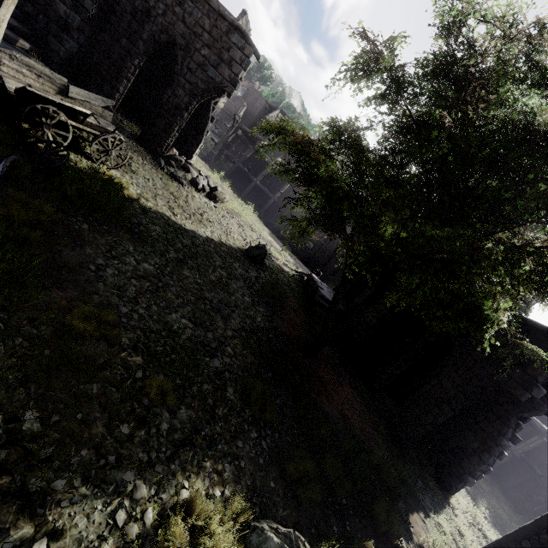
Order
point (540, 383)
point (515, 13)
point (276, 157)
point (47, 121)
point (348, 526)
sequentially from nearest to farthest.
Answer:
point (515, 13) < point (348, 526) < point (47, 121) < point (540, 383) < point (276, 157)

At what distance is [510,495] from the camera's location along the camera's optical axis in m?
18.0

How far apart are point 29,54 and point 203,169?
34.7 feet

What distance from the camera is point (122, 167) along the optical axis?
10.1 meters

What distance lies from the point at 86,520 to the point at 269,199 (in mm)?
25702

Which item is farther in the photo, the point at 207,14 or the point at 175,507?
the point at 207,14

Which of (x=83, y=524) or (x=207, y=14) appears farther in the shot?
(x=207, y=14)

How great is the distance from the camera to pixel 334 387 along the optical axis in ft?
33.6

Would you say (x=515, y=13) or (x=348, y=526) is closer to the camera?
(x=515, y=13)

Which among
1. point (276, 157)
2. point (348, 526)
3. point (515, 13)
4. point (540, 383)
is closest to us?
point (515, 13)

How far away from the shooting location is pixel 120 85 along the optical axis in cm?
1260

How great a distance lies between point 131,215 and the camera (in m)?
8.09

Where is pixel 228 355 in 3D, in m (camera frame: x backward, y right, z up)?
(-6.91, -1.15, -2.06)

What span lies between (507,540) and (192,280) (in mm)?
10455

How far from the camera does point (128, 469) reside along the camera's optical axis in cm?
360

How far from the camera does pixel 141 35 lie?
12.0 m

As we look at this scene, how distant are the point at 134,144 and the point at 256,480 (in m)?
13.8

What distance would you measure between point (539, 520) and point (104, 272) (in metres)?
11.6

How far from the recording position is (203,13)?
11.8 m

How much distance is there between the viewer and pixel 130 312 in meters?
5.63

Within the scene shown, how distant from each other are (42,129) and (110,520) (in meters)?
9.02

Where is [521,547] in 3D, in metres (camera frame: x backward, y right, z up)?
(-6.31, 5.71, -6.30)

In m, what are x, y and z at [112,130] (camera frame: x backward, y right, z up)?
(-8.79, -5.18, 4.60)
